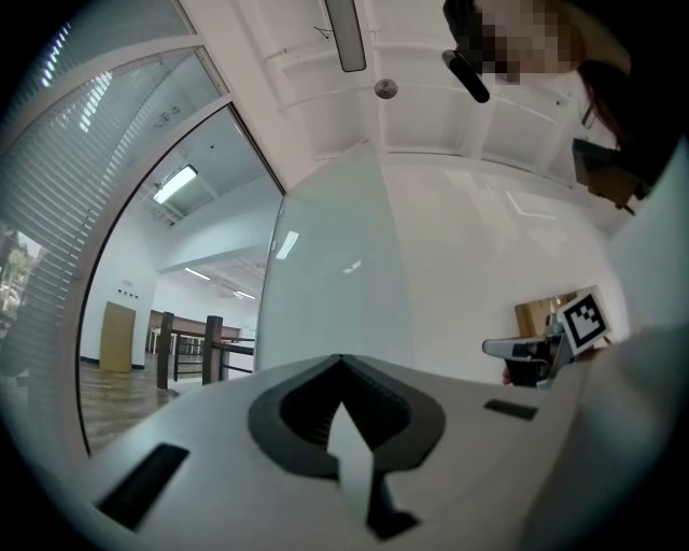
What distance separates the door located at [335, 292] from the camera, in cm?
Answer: Roughly 67.0 cm from the viewpoint.
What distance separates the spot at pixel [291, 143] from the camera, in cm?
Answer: Roughly 139.8 cm from the viewpoint.
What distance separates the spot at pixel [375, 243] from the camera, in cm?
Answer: Roughly 62.7 cm from the viewpoint.
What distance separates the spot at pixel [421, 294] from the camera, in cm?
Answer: Roughly 111.0 cm from the viewpoint.
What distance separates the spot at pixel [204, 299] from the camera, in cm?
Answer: Roughly 405.4 cm from the viewpoint.
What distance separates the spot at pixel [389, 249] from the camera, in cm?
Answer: Roughly 58.4 cm from the viewpoint.
